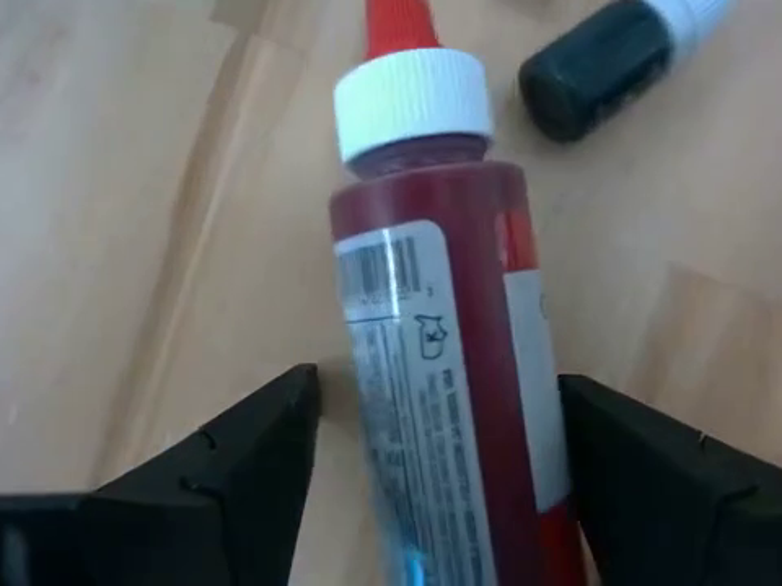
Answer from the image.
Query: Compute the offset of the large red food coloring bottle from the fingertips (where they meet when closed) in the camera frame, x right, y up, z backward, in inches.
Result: (-0.1, 1.1, 1.3)
